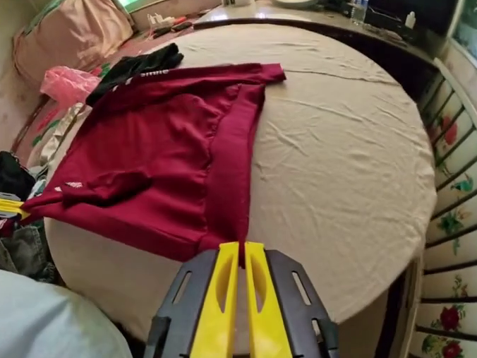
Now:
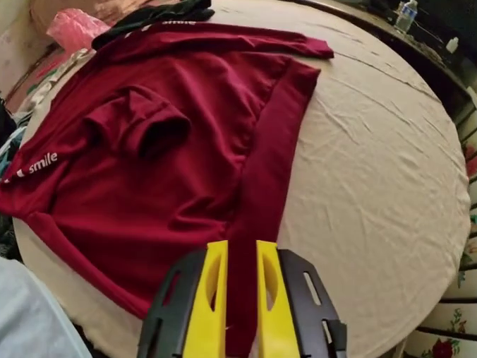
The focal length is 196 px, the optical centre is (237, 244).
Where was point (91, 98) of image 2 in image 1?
[100, 154]
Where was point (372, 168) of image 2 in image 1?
[321, 172]
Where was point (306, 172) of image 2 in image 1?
[265, 189]
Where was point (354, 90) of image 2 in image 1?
[305, 105]
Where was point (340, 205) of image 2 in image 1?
[293, 208]
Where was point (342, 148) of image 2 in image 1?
[293, 162]
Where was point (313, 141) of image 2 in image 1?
[269, 163]
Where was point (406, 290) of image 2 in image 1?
[363, 263]
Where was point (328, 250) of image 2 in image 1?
[287, 242]
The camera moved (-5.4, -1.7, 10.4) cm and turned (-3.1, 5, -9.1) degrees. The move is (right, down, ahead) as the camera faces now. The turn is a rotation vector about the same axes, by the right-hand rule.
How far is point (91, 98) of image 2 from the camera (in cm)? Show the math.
Match in image 1: (100, 154)
Lens distortion: too large to triangulate
Depth ~ 27.9 cm
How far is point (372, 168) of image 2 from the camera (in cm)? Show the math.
Match in image 1: (321, 172)
Lens distortion: too large to triangulate
Depth ~ 24.4 cm
